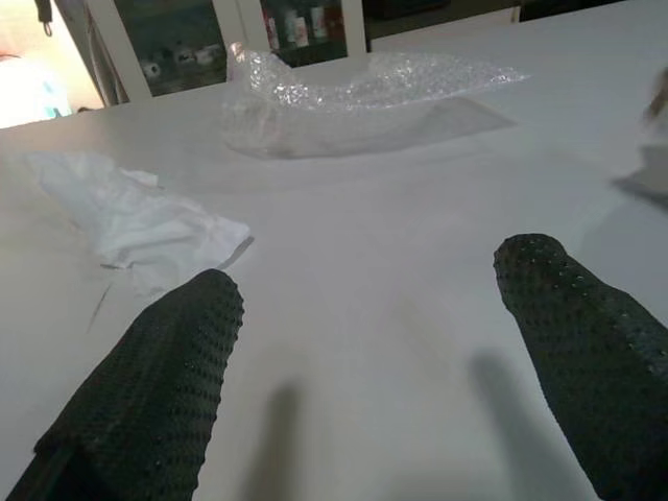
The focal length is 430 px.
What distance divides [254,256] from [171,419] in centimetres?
14.4

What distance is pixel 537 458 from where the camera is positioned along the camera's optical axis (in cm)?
11.2

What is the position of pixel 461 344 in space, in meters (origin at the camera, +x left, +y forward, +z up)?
(-0.043, 0.145, -0.033)

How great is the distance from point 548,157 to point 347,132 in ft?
0.438

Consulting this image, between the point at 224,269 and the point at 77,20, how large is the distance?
1.298 meters

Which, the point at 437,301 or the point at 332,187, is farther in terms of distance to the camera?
the point at 332,187

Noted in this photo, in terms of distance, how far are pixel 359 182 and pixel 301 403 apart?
0.481 ft

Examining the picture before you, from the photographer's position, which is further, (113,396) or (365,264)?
(365,264)

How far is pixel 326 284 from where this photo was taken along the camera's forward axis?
0.593ft

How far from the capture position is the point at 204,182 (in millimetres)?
280

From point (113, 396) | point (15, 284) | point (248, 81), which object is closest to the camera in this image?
point (113, 396)

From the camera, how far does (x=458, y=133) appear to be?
0.281m

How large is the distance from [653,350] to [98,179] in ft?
0.862

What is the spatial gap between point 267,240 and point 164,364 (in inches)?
5.92

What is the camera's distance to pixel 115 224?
8.87 inches

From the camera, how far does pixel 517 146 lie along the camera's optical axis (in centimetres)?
25.5

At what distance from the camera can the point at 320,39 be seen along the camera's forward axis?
112.9 centimetres

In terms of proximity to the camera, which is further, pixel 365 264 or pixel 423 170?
pixel 423 170

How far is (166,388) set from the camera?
63 mm

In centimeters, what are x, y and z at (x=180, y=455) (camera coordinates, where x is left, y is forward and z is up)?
(2.4, 6.5, -3.2)

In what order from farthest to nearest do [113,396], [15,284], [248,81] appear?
[248,81] > [15,284] > [113,396]

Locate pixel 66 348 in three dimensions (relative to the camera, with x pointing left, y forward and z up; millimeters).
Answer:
(111, 172, -41)

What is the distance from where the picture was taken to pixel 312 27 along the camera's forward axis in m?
1.111
